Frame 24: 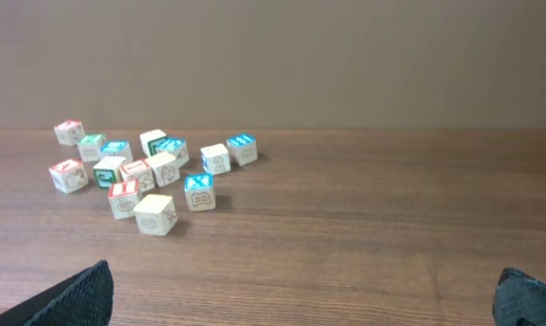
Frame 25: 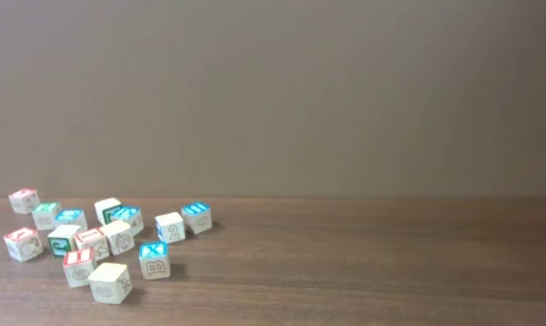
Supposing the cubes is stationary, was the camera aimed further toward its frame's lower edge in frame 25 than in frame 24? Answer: no
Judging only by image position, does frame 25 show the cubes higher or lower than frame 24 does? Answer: lower
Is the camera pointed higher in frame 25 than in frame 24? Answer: yes
